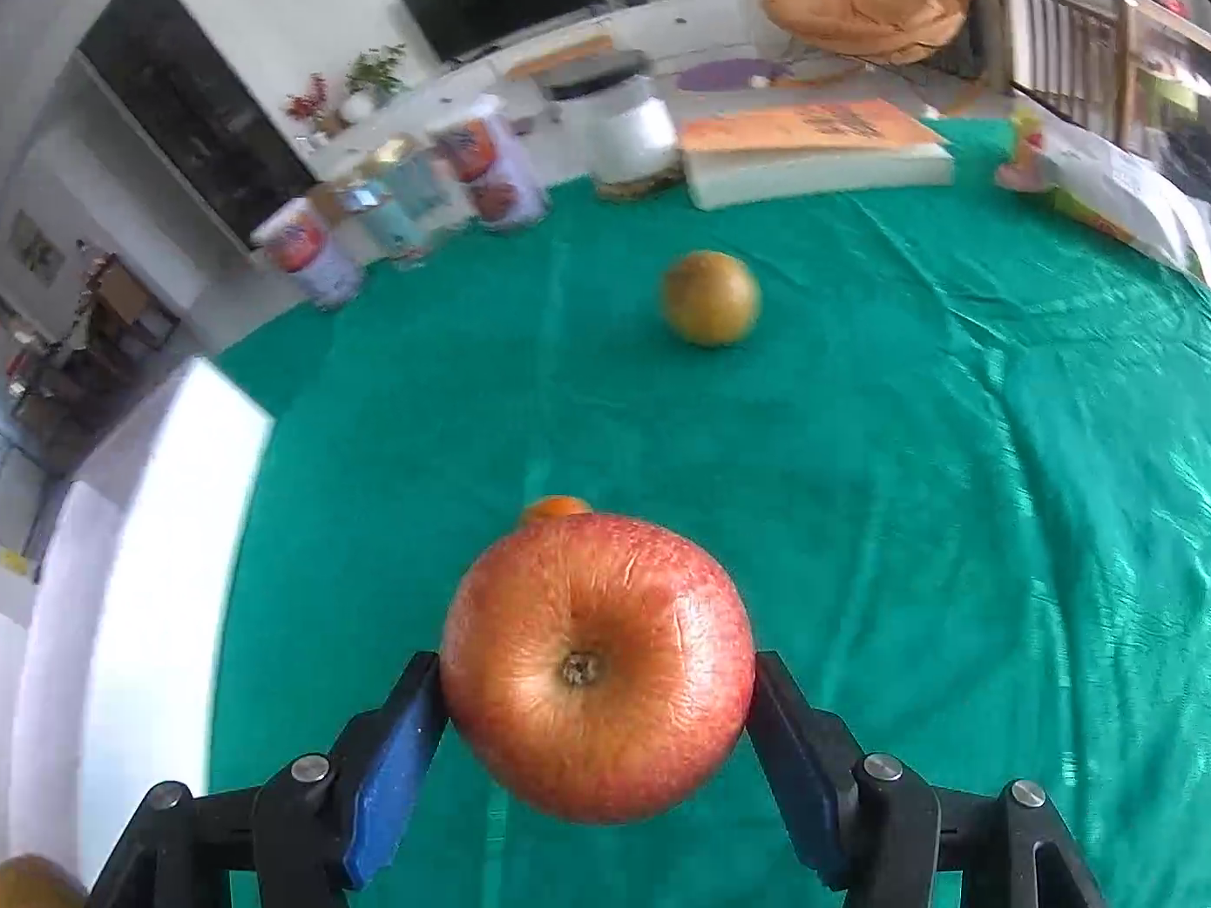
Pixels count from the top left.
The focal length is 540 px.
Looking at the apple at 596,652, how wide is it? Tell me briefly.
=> Around 57mm, I'd say.
